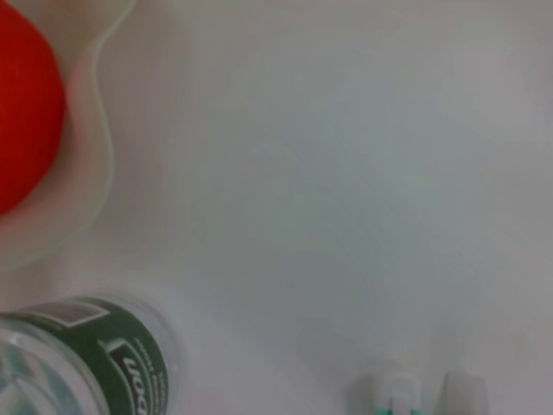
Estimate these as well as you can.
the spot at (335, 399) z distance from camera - 19.3 centimeters
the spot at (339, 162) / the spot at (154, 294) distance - 8.5 centimeters
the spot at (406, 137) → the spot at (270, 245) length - 6.5 centimeters
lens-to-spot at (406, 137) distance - 19.7 centimeters
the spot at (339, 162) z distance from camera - 19.8 centimeters
